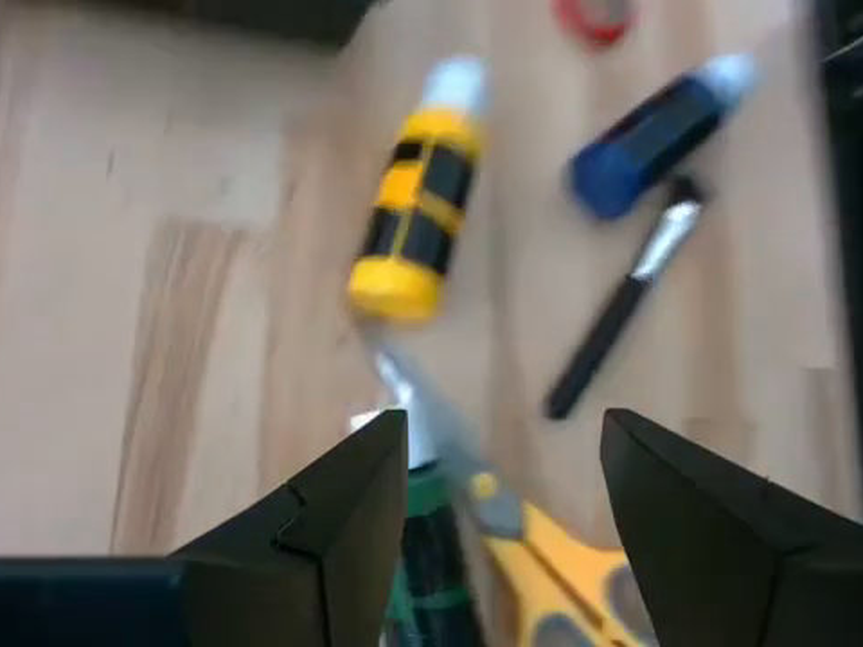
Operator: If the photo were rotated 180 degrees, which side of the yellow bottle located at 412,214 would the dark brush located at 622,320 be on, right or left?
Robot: Left
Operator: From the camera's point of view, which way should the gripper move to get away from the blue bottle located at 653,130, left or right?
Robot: Left
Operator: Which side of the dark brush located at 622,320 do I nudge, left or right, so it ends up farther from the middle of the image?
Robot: Left
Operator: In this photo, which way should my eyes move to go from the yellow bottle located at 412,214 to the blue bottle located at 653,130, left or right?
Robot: Right
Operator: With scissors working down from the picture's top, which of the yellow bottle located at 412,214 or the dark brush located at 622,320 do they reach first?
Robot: The yellow bottle
